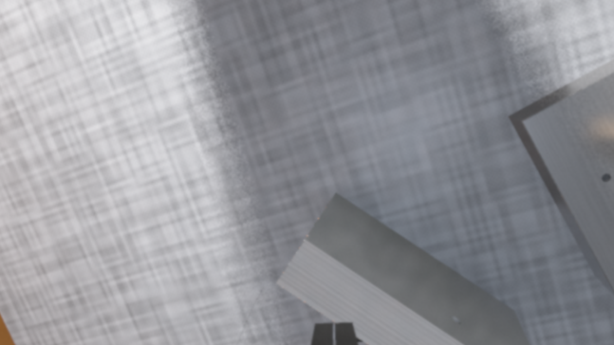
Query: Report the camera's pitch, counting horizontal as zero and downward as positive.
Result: 73 deg
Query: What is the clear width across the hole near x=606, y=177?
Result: 4 millimeters
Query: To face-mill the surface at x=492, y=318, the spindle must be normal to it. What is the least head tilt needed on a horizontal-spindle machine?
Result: 0 deg
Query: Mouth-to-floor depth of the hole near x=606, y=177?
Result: 7 millimeters
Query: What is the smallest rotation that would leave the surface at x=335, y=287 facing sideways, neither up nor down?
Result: 90 deg
